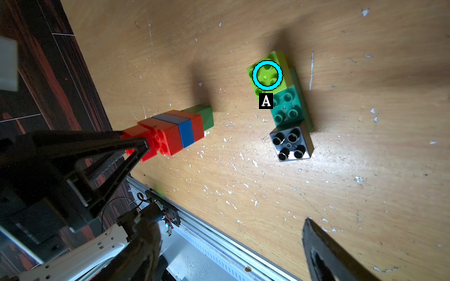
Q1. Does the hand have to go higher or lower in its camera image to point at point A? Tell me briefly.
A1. Move the hand up.

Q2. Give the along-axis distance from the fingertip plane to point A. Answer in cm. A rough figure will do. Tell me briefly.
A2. Roughly 9cm ahead of the tips.

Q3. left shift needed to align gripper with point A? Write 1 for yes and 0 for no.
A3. 0

